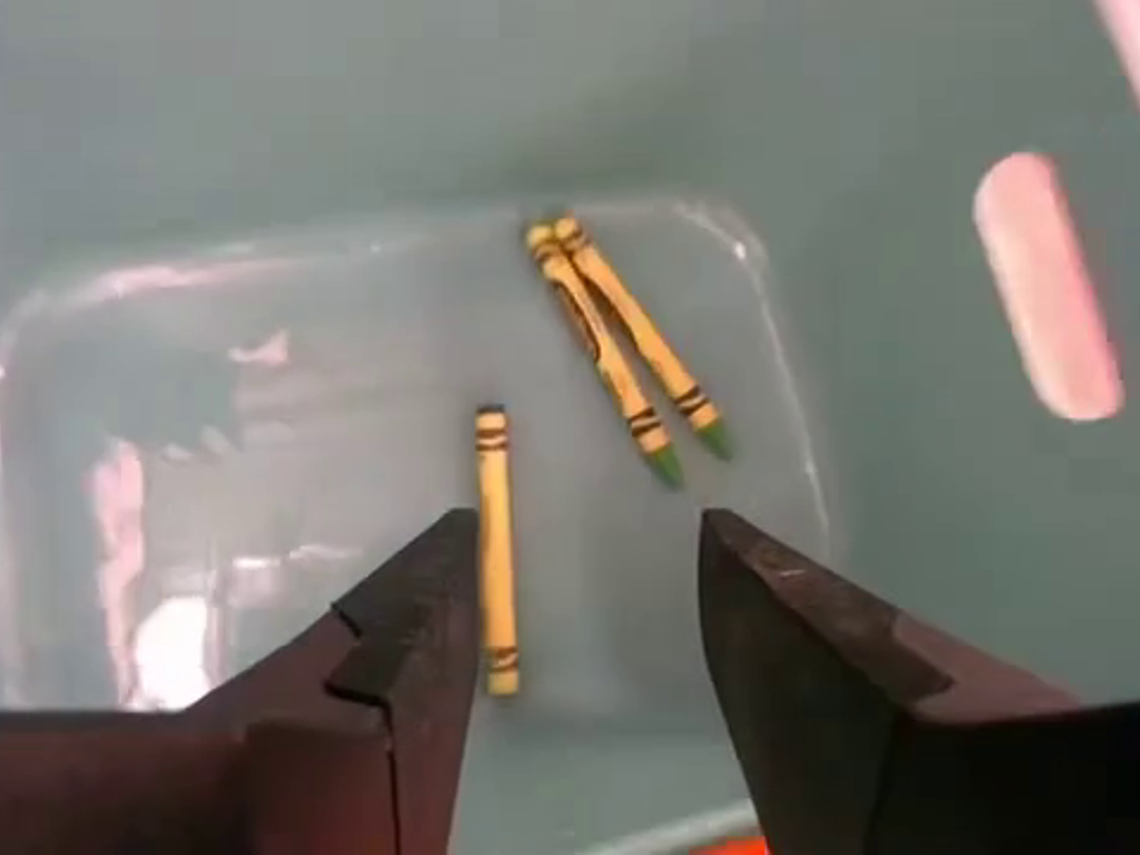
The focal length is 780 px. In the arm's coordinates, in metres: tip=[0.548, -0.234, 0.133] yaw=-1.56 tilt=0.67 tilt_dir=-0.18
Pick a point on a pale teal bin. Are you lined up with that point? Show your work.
Pale teal bin: pixel (920, 478)
Where the gripper would land if it went straight down: (510, 604)
Offset right in the picture: about 0.110 m
Offset up in the picture: about 0.033 m
Picture right, in the arm's axes = (cos(yaw), sin(yaw)) = (cos(-1.56), sin(-1.56)) = (0.011, -1.000)
Picture up, in the arm's axes = (-sin(yaw), cos(yaw)) = (1.000, 0.011)
Move = offset right * picture right + offset up * picture up = 0.110 * (0.011, -1.000) + 0.033 * (1.000, 0.011) = (0.034, -0.110) m
New position = tip + move = (0.548, -0.234) + (0.034, -0.110) = (0.582, -0.344) m
Length of the move = sqrt(0.034^2 + (-0.110)^2) = 0.115 m
Lined up (within 0.02 m)? 0.115 >= 0.02, so no
